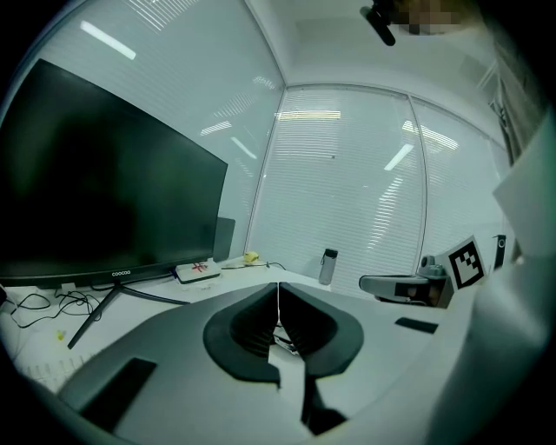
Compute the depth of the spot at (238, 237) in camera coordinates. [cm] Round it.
Roughly 85cm.
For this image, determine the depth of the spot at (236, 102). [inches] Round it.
Roughly 22in.
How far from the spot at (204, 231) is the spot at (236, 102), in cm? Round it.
Roughly 69cm.
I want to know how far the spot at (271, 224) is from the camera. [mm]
Roughly 921mm.
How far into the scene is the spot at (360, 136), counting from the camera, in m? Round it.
Roughly 0.73m.
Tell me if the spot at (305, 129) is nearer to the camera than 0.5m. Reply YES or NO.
NO.
